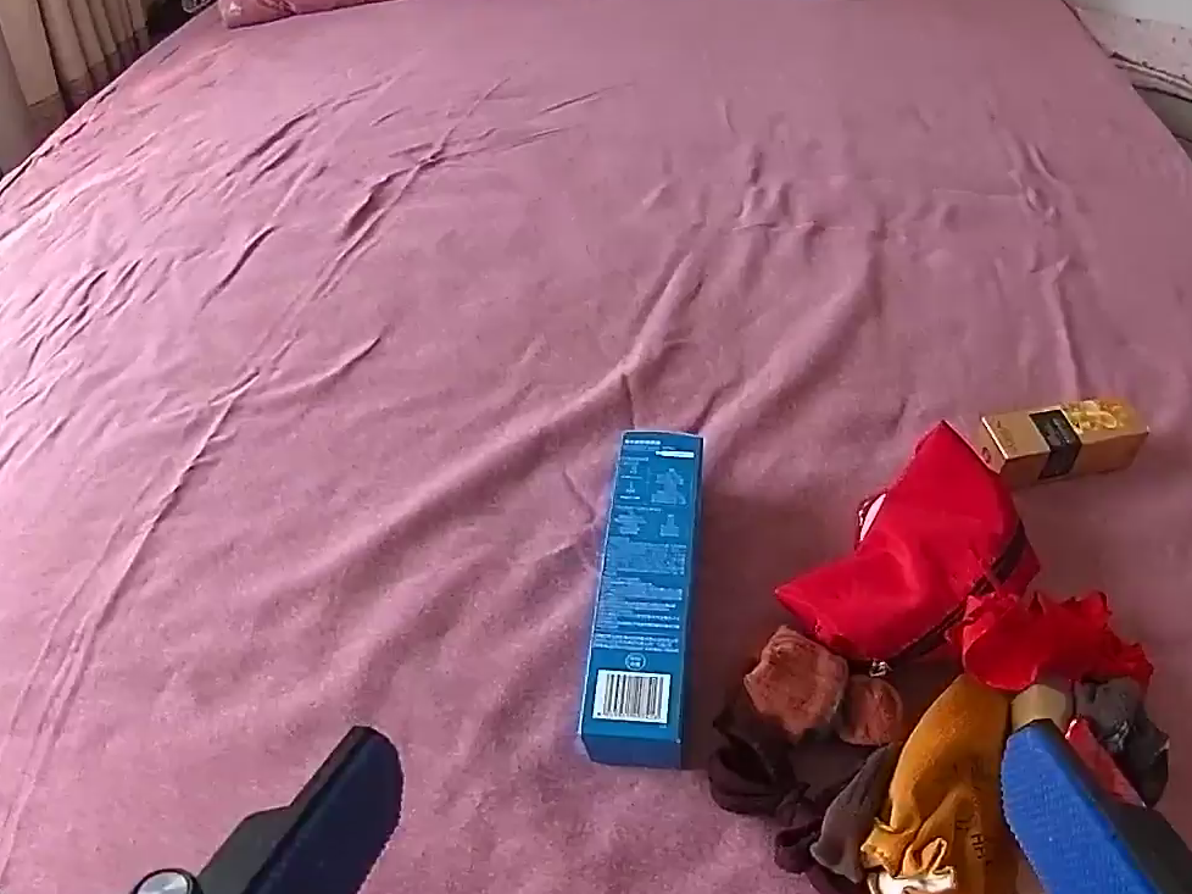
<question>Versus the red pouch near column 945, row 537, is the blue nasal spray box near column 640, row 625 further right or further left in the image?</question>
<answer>left</answer>
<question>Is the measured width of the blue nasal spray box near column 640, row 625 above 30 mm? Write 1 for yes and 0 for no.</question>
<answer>1</answer>
